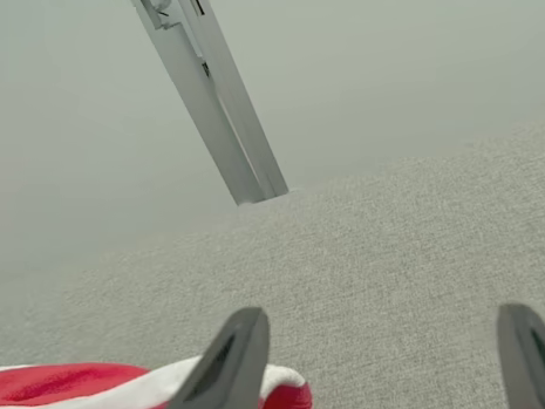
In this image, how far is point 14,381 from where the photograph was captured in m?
0.288

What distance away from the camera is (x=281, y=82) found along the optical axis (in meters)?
0.700

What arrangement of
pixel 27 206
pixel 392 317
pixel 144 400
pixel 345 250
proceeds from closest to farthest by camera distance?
pixel 144 400
pixel 392 317
pixel 345 250
pixel 27 206

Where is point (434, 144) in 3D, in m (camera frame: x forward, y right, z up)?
(0.707, 0.200, 0.074)

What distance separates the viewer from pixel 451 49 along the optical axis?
2.152 ft

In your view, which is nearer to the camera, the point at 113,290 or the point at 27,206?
the point at 113,290

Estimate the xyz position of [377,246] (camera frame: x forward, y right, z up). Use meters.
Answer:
(0.311, 0.058, -0.023)

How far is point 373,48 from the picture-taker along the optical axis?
667 millimetres

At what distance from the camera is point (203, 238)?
419 mm

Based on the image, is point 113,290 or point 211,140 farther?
point 211,140

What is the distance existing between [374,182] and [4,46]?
0.522 m

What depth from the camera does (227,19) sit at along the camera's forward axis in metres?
0.678

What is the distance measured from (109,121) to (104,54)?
0.260 ft

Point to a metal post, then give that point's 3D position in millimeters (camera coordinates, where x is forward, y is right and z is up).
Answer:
[178, 21], at (691, -100, 200)

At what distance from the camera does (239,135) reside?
2.427 ft

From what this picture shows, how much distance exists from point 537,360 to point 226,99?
0.659m

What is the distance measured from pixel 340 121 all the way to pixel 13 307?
1.381 ft

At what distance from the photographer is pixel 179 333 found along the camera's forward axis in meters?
0.309
